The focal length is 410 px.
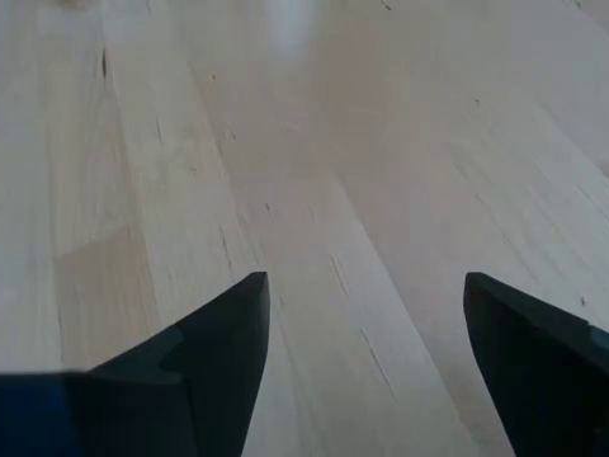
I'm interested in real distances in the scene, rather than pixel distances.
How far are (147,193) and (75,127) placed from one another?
0.250 ft

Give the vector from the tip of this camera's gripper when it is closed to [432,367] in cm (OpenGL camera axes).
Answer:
(2.7, -3.0, -3.2)

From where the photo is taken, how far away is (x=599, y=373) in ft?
0.19

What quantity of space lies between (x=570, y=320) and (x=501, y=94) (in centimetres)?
13.5

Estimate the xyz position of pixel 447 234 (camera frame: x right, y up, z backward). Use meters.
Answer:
(0.056, -0.002, -0.159)

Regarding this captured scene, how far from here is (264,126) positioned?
0.678 ft

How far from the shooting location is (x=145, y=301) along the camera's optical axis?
18.1cm

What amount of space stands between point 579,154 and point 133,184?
20.3 cm

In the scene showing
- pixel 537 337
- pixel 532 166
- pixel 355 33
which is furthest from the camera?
pixel 355 33

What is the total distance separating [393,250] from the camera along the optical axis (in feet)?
0.53

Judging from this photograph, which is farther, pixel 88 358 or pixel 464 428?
pixel 88 358

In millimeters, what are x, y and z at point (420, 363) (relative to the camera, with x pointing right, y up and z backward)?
(41, -47, -141)

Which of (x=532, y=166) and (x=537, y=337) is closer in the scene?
(x=537, y=337)

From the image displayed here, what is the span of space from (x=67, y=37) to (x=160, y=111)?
0.12m

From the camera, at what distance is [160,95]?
236mm

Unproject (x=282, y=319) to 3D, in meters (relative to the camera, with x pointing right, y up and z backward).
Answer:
(-0.008, -0.035, -0.161)

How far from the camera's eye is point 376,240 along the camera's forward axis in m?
0.17

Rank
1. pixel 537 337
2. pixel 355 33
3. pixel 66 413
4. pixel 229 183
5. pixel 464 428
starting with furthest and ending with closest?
1. pixel 355 33
2. pixel 229 183
3. pixel 464 428
4. pixel 537 337
5. pixel 66 413

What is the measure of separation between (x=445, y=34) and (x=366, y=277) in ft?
0.43

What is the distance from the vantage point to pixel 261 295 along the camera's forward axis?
0.09 meters

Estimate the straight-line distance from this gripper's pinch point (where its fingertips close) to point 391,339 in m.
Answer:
0.05

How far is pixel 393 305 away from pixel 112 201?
0.15 meters

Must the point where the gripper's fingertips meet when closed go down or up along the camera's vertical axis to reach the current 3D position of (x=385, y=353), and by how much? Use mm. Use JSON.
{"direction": "down", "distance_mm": 26}

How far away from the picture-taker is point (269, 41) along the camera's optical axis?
233mm

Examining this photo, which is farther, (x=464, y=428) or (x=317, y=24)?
(x=317, y=24)

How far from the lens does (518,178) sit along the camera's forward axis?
16.1 cm

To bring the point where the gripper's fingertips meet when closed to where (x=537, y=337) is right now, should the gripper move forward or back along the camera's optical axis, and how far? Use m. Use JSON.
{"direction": "back", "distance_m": 0.035}
